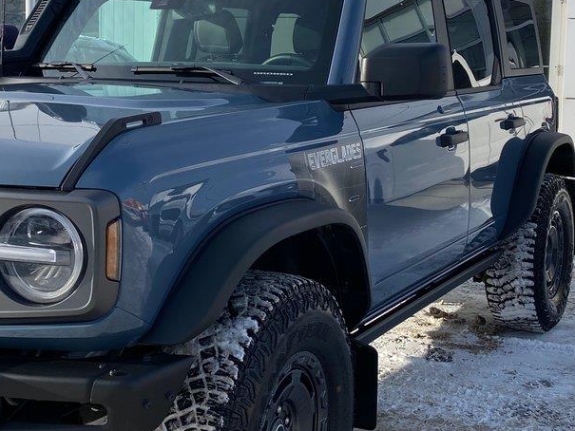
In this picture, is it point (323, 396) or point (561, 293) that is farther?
point (561, 293)

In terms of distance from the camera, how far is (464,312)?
603cm

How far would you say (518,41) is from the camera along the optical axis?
18.0ft

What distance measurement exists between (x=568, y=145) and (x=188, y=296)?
3.99 metres

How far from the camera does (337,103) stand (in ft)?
11.0

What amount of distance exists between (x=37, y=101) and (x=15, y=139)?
0.72 m

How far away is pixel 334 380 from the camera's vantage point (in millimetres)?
3068

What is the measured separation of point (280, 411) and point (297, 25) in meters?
1.55

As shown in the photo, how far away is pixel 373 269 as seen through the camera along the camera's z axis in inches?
141

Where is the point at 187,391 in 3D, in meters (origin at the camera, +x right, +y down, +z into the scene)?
(-0.27, 0.46, 2.53)

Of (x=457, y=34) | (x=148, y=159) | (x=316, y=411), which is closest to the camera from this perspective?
(x=148, y=159)

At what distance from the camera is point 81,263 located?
7.50 ft

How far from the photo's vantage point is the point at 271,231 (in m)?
2.70

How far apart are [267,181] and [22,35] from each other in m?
1.92

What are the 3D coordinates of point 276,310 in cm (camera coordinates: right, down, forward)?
(-3, 27, 269)

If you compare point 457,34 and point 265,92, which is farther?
point 457,34

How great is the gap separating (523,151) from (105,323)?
346cm

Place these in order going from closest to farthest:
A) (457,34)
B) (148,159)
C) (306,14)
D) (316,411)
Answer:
(148,159) → (316,411) → (306,14) → (457,34)

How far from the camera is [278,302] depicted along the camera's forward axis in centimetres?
272

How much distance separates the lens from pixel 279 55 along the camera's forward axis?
3613 mm

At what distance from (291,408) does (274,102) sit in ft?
3.37

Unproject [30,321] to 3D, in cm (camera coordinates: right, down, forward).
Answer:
(-64, 27, 236)

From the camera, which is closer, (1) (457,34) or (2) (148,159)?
(2) (148,159)
